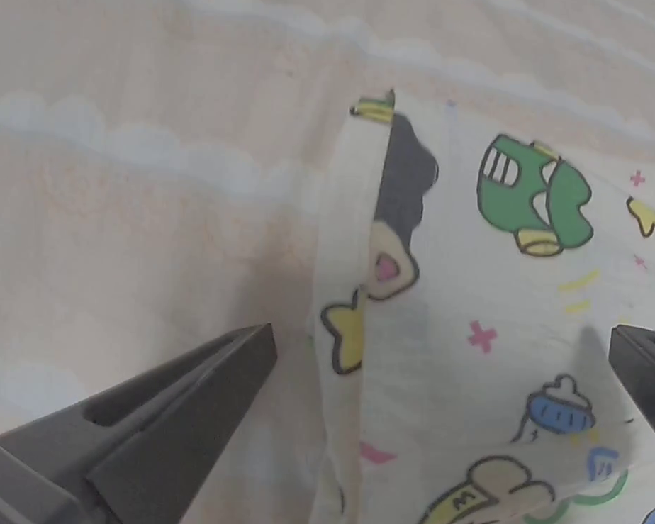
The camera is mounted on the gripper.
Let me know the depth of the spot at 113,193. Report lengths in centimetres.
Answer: 11.0 cm.
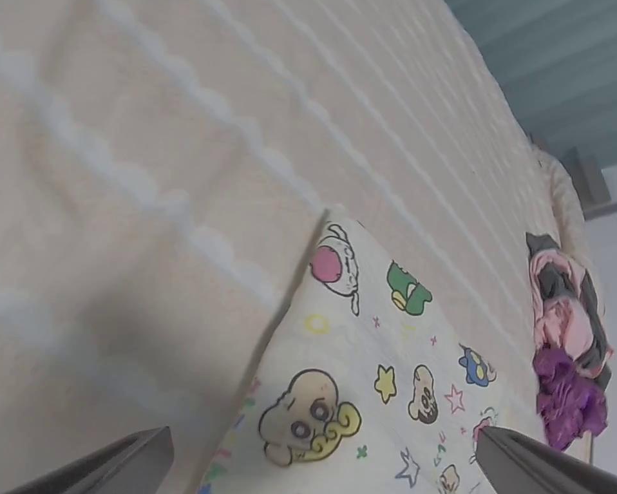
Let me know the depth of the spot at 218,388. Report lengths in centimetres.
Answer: 14.8 cm.
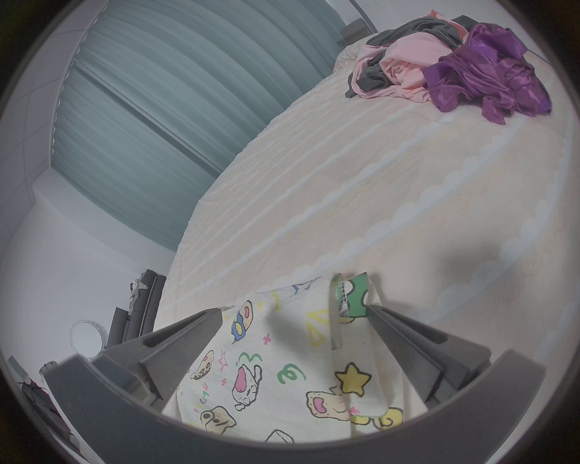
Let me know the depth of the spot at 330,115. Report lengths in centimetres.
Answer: 33.3 cm.
